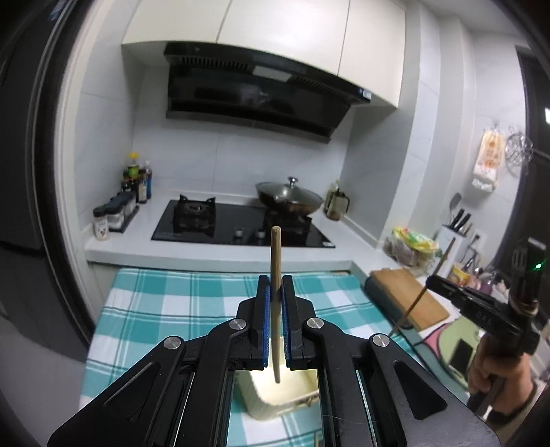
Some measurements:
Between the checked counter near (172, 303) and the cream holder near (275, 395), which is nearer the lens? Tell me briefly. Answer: Looks like the cream holder.
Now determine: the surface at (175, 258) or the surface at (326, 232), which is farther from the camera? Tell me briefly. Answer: The farther one is the surface at (326, 232).
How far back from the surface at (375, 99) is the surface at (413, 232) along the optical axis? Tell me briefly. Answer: Around 12.5 centimeters deeper.
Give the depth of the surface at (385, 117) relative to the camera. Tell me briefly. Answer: I'd estimate 89.0 centimeters.
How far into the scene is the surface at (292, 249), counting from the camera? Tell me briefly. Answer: I'd say 81.6 centimeters.
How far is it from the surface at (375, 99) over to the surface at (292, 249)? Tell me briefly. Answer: Straight line: 83.7 centimeters.
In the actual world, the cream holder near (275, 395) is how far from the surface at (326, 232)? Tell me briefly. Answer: Around 82.2 centimeters, point to point.
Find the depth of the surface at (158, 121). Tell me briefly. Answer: It's 88.4 centimeters away.
